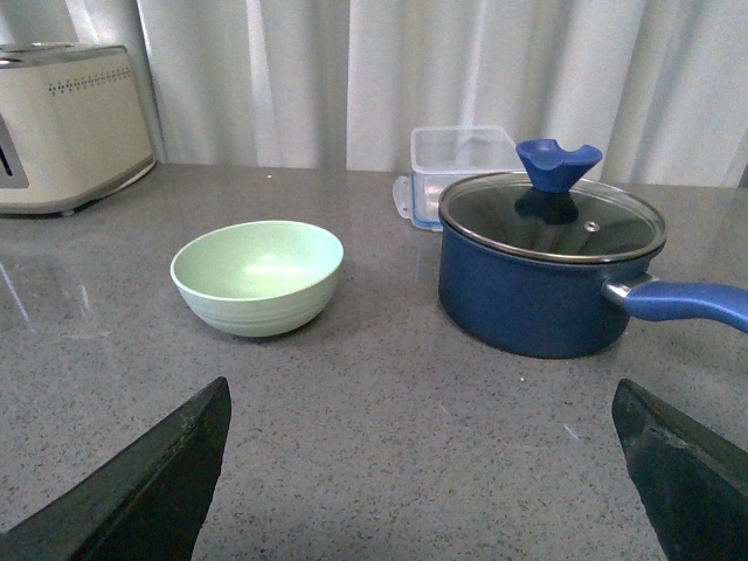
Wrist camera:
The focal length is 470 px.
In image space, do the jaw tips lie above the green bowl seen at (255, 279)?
No.

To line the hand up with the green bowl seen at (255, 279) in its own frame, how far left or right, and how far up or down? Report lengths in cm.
To line the gripper up with the green bowl seen at (255, 279) in its own frame, it should move 11.5 centimetres to the left and 13.4 centimetres down.

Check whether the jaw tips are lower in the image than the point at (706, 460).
No.

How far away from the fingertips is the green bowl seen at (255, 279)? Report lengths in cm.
The fingertips are 33.7 centimetres from the green bowl seen at (255, 279).

